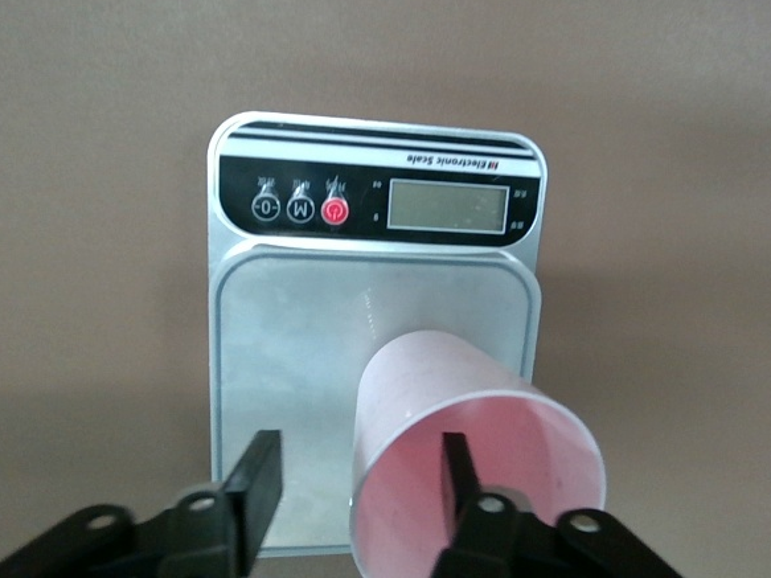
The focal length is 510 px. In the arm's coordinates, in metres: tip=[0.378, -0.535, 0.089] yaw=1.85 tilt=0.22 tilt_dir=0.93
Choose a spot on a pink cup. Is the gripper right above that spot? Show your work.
Pink cup: pixel (429, 385)
Going straight down, the gripper lands at: (360, 460)
Gap right in the image ≈ 0.022 m
Gap up in the image ≈ 0.026 m
Image right, in the arm's axes = (cos(yaw), sin(yaw)) = (cos(1.85), sin(1.85)) = (-0.276, 0.961)
Image up, in the arm's axes = (-sin(yaw), cos(yaw)) = (-0.961, -0.276)
Move = gap right × image right + gap up × image up = 0.022 × (-0.276, 0.961) + 0.026 × (-0.961, -0.276) = (-0.031, 0.014) m
Goal = tip + move = (0.378, -0.535) + (-0.031, 0.014) = (0.347, -0.521) m
Distance to move = √((-0.031)² + 0.014²) = 0.034 m
Lined up (within 0.02 m)? 0.034 ≥ 0.02, so no
